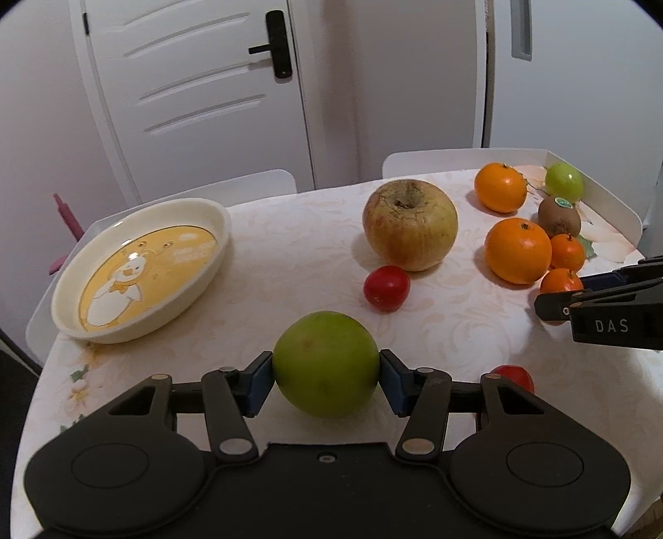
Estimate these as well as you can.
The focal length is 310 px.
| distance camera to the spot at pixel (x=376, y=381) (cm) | 13 |
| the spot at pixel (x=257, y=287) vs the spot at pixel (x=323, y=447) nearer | spot at pixel (x=323, y=447) |
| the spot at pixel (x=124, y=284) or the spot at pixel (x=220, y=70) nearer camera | spot at pixel (x=124, y=284) |
